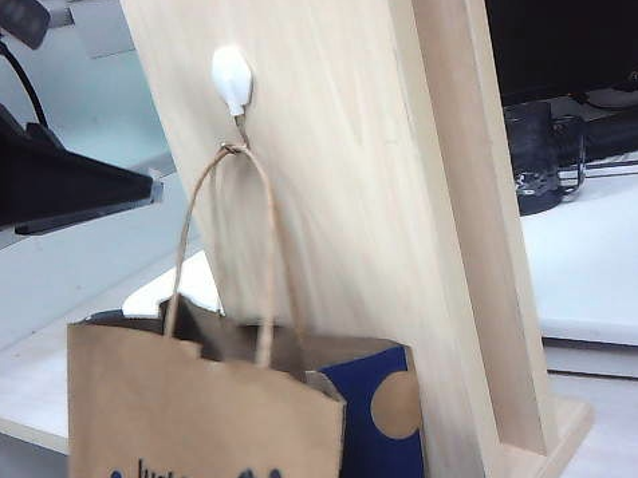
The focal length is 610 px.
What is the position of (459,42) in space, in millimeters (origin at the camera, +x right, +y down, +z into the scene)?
(64, -90, 280)

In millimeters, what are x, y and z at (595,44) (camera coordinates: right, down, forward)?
(293, -206, 650)

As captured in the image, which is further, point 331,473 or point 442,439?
point 442,439

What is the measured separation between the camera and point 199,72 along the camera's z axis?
1.122ft

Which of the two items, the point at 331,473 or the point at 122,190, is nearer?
the point at 331,473

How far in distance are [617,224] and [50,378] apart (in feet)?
1.85

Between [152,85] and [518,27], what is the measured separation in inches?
18.64

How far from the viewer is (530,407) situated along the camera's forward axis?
35.0 cm

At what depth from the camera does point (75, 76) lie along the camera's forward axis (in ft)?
2.80

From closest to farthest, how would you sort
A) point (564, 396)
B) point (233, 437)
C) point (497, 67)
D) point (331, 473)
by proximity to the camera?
point (331, 473), point (233, 437), point (564, 396), point (497, 67)

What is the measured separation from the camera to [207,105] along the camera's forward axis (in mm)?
348

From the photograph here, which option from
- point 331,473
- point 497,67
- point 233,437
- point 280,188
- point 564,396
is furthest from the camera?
point 497,67

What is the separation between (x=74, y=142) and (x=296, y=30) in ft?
2.16

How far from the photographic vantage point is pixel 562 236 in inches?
21.04

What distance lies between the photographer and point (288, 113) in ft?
1.01

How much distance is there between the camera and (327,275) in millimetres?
334

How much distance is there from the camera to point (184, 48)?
342 millimetres

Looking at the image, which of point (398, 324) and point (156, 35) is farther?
point (156, 35)

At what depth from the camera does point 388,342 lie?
31.8 cm

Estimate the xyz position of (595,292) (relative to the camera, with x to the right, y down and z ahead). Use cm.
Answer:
(19.6, 3.8, 43.4)

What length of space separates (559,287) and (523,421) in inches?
5.32

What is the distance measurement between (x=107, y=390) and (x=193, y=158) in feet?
0.49

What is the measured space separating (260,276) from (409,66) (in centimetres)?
17.3
